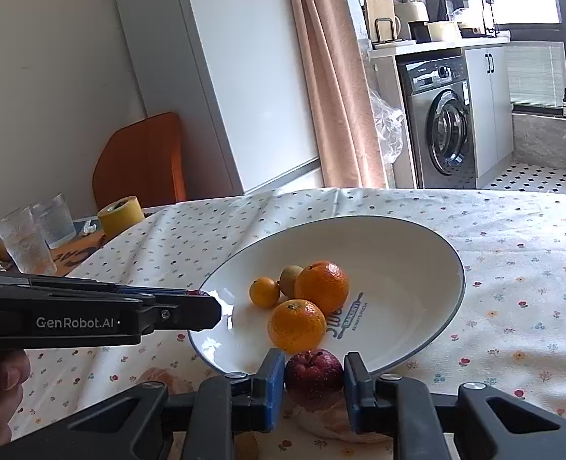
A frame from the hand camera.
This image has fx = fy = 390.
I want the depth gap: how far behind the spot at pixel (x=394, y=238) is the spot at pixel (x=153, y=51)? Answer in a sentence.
Along the optical axis, the spot at pixel (x=153, y=51) is offset behind the spot at pixel (x=394, y=238) by 856 mm.
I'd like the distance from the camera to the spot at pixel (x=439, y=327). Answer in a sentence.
The estimated depth of the spot at pixel (x=439, y=327) from the camera is 204 mm.
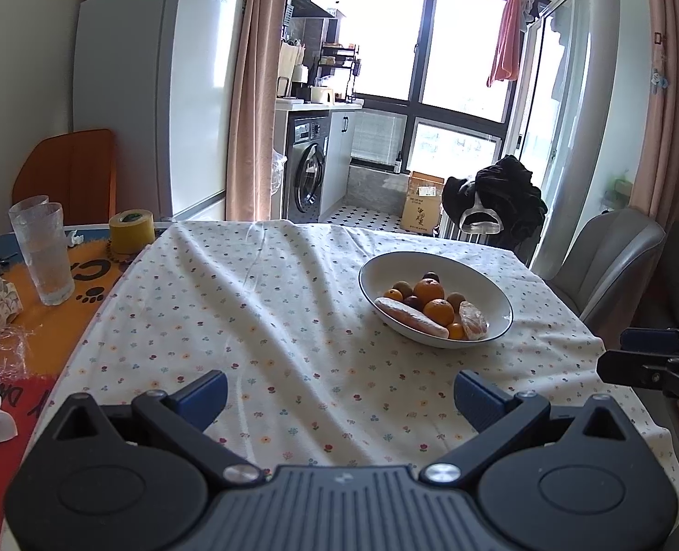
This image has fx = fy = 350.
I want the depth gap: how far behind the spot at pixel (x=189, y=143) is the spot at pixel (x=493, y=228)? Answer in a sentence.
Along the optical axis, the spot at pixel (x=493, y=228) is offset behind the spot at pixel (x=189, y=143) by 286 mm.
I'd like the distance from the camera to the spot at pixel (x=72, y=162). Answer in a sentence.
The estimated depth of the spot at pixel (x=72, y=162) from the camera is 836 mm.
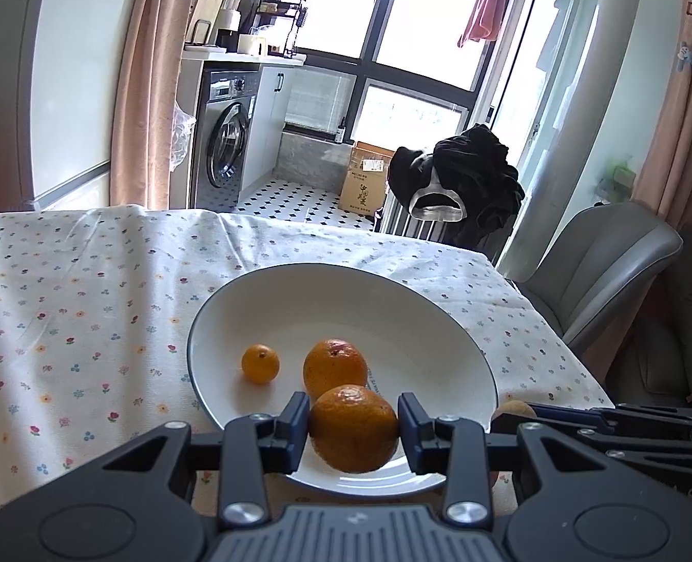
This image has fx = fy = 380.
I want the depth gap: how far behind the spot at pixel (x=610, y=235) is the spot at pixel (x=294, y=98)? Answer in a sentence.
Along the optical axis, the spot at pixel (x=294, y=98) is offset behind the spot at pixel (x=610, y=235) by 1642 mm.
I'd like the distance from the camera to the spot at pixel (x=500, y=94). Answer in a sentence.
The estimated depth of the spot at pixel (x=500, y=94) from the camera is 1888 mm.
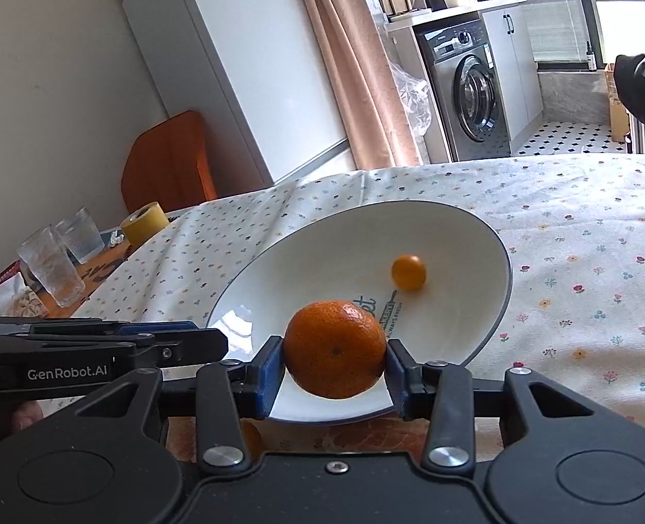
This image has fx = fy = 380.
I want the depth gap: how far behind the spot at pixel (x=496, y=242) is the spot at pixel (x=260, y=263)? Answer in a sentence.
Along the optical axis, the spot at pixel (x=260, y=263) is offset behind the spot at pixel (x=496, y=242) by 95 mm.
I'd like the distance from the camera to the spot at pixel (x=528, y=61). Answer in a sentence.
The estimated depth of the spot at pixel (x=528, y=61) from the camera is 1974 mm.
